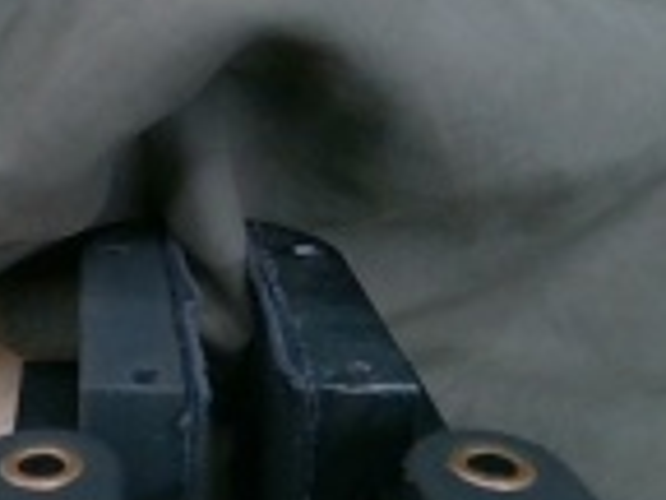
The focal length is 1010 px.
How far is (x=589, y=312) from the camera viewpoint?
0.418ft

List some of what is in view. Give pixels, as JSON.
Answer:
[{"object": "trousers", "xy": [432, 48]}]

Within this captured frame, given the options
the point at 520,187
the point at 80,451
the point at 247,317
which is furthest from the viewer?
the point at 520,187

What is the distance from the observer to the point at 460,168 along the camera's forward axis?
114 mm

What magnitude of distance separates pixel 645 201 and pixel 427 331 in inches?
1.54

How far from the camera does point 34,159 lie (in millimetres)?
85

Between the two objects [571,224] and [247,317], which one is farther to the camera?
[571,224]

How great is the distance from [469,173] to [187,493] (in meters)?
0.05

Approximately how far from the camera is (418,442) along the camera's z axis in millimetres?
76

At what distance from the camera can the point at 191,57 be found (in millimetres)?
90

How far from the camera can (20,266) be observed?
0.10m

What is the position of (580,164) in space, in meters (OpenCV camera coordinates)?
(0.027, -0.010, 0.123)

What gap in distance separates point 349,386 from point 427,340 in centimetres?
3.9

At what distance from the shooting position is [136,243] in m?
0.10

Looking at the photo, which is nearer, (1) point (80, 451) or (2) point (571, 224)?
(1) point (80, 451)

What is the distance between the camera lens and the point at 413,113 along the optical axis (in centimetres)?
10.8

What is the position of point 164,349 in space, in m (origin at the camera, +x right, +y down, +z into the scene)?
(-0.014, 0.008, 0.081)
